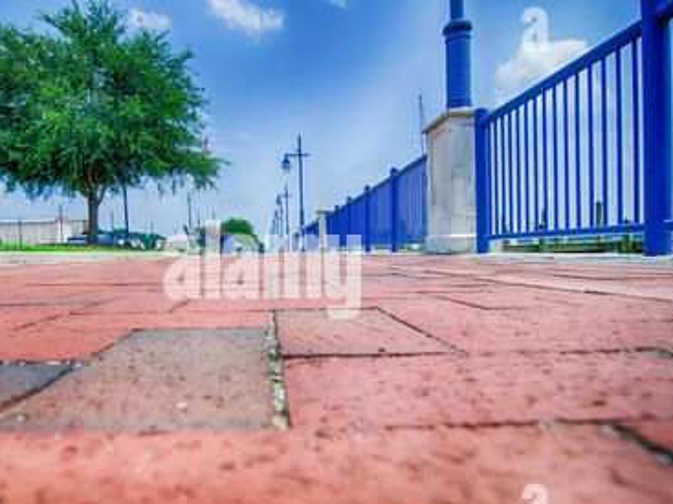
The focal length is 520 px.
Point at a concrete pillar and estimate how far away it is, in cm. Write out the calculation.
Pixel: (452, 184)
Endpoints: (450, 253), (453, 110)
Size in pixels = √((453 - 450)² + (253 - 110)²) = 143 px
True size ≈ 114.9 cm
Distance = focal length · true size / size in pixels = 520 · 114.9 / 143 = 417.8 cm
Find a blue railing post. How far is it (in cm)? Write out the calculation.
Pixel: (483, 182)
Endpoints: (481, 109), (483, 252)
Size in pixels = √((483 - 481)² + (252 - 109)²) = 143 px
True size ≈ 109.6 cm
Distance = focal length · true size / size in pixels = 520 · 109.6 / 143 = 398.5 cm
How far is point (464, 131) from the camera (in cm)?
415.4
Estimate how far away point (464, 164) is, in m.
4.15
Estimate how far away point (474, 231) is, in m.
4.18
